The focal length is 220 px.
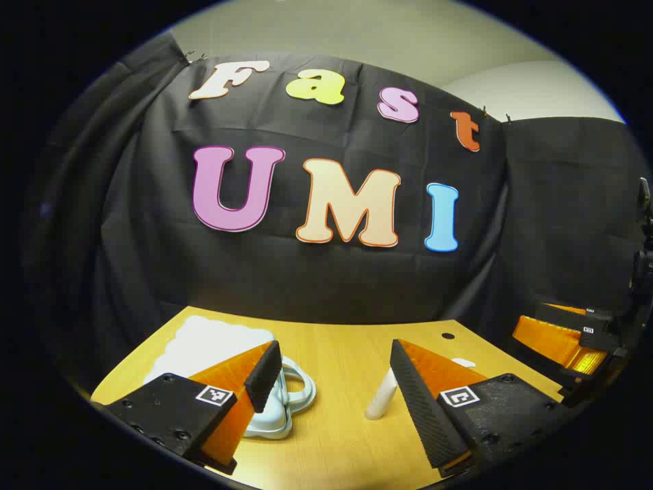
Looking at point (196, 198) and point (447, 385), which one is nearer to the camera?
point (447, 385)

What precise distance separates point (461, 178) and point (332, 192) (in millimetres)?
522

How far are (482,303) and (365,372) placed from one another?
0.721 meters

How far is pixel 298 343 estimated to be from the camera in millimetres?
538

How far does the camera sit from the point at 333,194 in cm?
65.9

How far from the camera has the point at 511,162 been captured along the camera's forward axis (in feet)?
2.172

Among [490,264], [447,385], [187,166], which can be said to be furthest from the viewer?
[490,264]

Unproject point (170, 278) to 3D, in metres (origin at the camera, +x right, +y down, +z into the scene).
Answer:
(-0.563, 0.129, 0.628)

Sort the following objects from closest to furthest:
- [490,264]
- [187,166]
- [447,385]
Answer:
[447,385], [187,166], [490,264]

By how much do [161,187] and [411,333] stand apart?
1.047m

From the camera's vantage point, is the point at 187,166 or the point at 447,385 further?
the point at 187,166

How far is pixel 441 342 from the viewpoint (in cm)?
56.5

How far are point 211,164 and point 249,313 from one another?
22.54 inches

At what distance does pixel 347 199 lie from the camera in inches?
26.15

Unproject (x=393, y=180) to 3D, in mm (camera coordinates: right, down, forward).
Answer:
(220, -245, 672)

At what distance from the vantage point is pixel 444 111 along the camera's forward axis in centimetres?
67.6

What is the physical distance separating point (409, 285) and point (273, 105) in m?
0.870

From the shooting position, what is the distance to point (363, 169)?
669 mm

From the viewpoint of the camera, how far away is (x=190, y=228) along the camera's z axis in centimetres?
61.6

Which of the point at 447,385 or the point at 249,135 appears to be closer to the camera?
the point at 447,385

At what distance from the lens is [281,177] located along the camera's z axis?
2.075 ft

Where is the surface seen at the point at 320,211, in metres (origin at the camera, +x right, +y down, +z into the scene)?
(-0.018, -0.117, 0.658)

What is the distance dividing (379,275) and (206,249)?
58.2 centimetres
